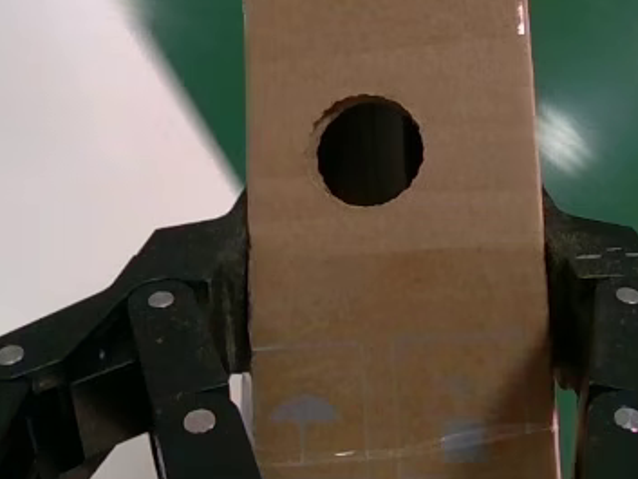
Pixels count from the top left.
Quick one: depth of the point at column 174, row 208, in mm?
710 millimetres.
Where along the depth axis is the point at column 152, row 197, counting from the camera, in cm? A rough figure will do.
Somewhere near 71 centimetres.
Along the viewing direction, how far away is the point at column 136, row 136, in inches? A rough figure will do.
28 inches from the camera.
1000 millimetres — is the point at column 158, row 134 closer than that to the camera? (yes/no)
Yes.
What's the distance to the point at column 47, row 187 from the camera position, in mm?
The point at column 47, row 187 sits about 682 millimetres away.
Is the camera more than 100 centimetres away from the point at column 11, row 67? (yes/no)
No.
